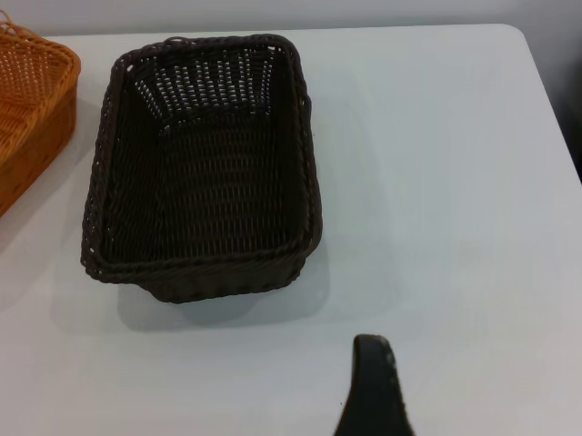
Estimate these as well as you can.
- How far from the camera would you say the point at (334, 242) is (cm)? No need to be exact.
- The point at (334, 242) sits about 54 cm away.
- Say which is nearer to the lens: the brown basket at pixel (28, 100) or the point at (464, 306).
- The point at (464, 306) is the nearer one.
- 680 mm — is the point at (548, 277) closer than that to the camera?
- Yes
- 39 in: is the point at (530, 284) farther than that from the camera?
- No
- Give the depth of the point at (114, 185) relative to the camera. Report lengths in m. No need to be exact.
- Roughly 0.49 m from the viewpoint.
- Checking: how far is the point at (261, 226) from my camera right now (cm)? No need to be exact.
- Estimated at 55 cm.
